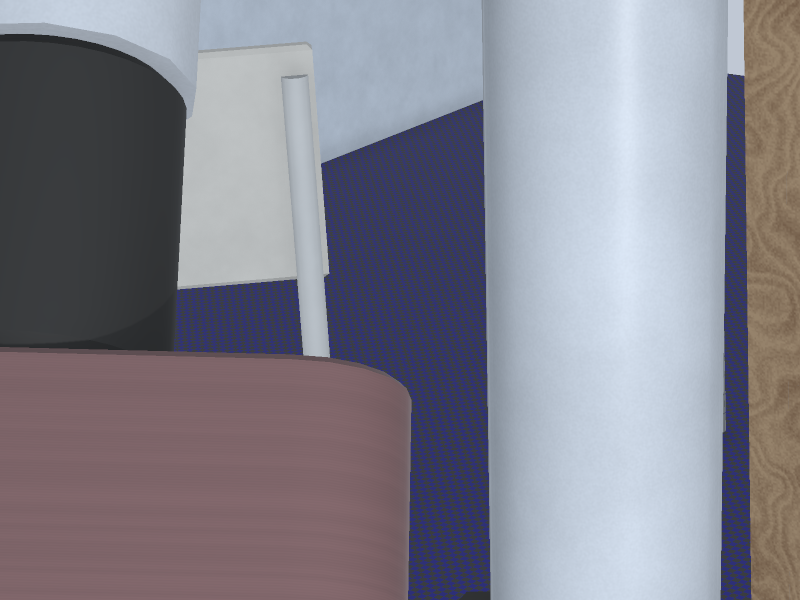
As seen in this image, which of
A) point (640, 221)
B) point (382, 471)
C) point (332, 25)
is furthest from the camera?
point (332, 25)

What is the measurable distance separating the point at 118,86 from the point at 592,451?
0.192 metres

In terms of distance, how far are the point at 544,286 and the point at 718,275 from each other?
1.83 inches

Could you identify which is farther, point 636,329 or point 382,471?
point 636,329

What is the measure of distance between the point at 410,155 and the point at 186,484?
4599 millimetres

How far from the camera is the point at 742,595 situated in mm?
3098

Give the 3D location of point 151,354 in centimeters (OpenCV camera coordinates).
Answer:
(-4.4, 1.0, 43.2)

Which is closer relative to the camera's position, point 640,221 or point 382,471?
point 382,471

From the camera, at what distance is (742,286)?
4160mm

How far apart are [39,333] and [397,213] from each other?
4224 mm

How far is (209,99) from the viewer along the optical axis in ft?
8.087

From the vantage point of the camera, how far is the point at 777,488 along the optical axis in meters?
1.961

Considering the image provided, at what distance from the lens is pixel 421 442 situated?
361.9cm

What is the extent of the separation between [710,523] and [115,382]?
23.5cm

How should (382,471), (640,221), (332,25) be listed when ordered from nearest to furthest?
(382,471) → (640,221) → (332,25)

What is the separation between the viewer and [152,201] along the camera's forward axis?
1.499 feet

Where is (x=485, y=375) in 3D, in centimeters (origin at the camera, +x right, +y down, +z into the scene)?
(13.6, 12.0, 385.2)

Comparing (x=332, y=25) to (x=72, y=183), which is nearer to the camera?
(x=72, y=183)

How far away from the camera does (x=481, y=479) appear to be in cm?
348.2

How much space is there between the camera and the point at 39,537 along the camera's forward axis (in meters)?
0.420

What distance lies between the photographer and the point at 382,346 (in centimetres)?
399.9

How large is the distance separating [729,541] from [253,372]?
2870 millimetres

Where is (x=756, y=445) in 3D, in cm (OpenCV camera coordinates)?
(28.8, 11.8, 196.1)
